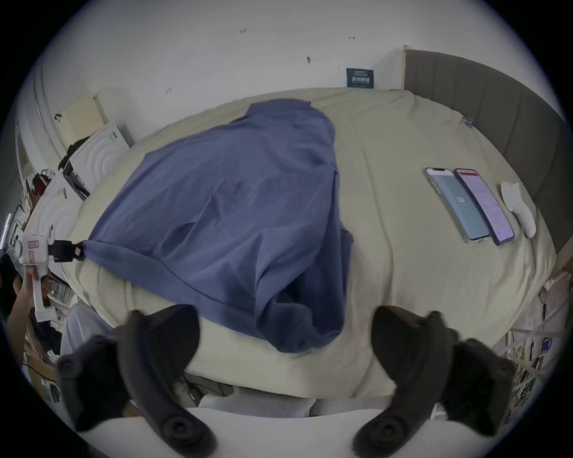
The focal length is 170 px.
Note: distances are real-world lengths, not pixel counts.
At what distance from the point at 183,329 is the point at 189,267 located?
5.51 inches

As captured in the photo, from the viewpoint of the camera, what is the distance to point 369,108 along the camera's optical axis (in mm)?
379

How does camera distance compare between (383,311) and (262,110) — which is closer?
(383,311)

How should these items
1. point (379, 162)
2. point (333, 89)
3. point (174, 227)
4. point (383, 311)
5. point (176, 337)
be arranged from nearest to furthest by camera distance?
point (176, 337), point (383, 311), point (174, 227), point (379, 162), point (333, 89)

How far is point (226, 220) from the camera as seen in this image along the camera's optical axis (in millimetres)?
210

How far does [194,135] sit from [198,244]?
0.445 meters

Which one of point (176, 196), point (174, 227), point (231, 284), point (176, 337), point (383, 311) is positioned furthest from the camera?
point (176, 196)

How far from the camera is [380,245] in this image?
15.9cm

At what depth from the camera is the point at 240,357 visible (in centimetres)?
12.1

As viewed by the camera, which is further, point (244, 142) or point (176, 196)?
point (244, 142)

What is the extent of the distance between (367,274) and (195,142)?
52.0 centimetres

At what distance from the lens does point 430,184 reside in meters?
0.196

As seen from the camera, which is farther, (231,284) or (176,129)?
(176,129)

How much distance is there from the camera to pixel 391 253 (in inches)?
5.97

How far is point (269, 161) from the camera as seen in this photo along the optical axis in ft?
0.877

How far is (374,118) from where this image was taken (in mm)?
333

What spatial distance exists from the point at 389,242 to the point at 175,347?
0.201 meters

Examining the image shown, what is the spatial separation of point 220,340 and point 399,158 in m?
0.362

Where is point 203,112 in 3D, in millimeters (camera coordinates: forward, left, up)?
(769, 490, 690)

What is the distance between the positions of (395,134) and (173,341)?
453mm

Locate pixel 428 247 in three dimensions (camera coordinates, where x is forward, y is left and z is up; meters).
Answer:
(0.146, -0.160, -0.020)

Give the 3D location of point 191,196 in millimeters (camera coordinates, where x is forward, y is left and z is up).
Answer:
(256, 162, 56)

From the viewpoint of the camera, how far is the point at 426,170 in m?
0.212
